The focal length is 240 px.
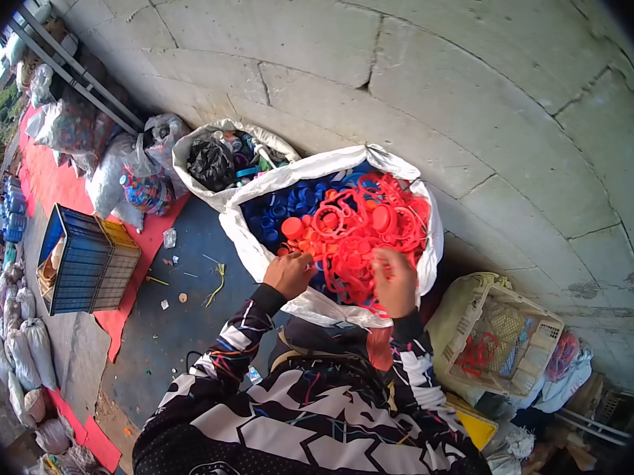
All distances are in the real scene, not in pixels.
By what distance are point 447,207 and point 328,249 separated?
0.398 m

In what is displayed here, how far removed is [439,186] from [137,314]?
2053 mm

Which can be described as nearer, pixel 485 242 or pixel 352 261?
pixel 352 261

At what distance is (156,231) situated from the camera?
57.01 inches

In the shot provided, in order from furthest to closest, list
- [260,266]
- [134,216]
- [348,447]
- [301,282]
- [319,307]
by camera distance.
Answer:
1. [134,216]
2. [260,266]
3. [319,307]
4. [301,282]
5. [348,447]

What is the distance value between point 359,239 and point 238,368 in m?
0.380

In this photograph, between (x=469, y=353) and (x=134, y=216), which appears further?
(x=134, y=216)

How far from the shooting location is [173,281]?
1.424 m

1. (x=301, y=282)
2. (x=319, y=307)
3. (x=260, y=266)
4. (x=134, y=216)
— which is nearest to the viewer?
(x=301, y=282)

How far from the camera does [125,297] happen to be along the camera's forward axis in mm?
1431

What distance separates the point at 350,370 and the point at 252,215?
433 millimetres

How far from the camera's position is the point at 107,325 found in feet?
4.601

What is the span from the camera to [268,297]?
40.2cm

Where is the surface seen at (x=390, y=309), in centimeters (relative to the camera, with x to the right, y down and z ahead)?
(12.4, 12.0, 38.3)

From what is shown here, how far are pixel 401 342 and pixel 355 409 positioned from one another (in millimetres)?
140

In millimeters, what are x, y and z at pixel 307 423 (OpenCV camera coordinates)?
(-10, 209, 213)

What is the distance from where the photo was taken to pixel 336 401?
0.281m

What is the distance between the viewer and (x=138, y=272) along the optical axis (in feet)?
4.789

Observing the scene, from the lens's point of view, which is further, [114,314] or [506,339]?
[114,314]

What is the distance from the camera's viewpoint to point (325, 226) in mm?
606

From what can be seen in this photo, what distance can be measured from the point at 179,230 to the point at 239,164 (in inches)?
37.87

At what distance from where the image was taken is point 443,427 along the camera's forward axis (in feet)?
0.814

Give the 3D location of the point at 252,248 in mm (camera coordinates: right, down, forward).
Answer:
(-151, 26, 554)
